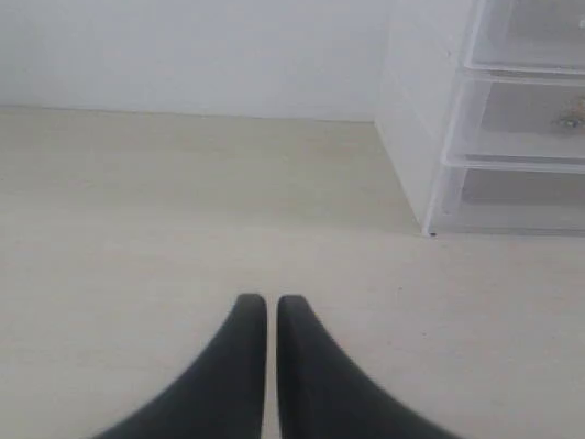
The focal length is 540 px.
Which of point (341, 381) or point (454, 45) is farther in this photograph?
point (454, 45)

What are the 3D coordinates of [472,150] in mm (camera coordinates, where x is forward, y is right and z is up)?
(436, 143, 55)

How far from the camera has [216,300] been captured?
386 millimetres

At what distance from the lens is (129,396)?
1.027 ft

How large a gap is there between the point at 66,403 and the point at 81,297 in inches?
3.53

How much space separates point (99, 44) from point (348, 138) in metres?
0.307

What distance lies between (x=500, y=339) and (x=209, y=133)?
38.9 cm

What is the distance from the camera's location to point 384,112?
0.623 metres

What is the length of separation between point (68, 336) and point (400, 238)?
272 millimetres

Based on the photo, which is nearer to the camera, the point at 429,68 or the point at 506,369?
the point at 506,369

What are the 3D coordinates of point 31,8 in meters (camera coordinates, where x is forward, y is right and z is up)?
(0.593, -0.289, 0.234)

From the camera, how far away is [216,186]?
523 millimetres

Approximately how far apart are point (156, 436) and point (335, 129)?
0.608 m

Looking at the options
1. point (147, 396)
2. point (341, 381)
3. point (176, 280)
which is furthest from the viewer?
point (176, 280)

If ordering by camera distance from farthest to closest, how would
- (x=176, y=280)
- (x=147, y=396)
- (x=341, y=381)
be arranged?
1. (x=176, y=280)
2. (x=147, y=396)
3. (x=341, y=381)

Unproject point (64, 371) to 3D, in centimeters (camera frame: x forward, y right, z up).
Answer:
(32.5, -13.7, -9.1)

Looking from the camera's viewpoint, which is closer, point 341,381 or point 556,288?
point 341,381

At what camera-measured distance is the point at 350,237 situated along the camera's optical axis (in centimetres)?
46.5

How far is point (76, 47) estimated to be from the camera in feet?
2.027

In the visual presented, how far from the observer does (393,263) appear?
1.436 feet

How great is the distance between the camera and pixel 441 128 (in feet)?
1.427

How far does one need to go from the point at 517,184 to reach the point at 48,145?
464 mm

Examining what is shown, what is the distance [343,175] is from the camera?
55.8 cm
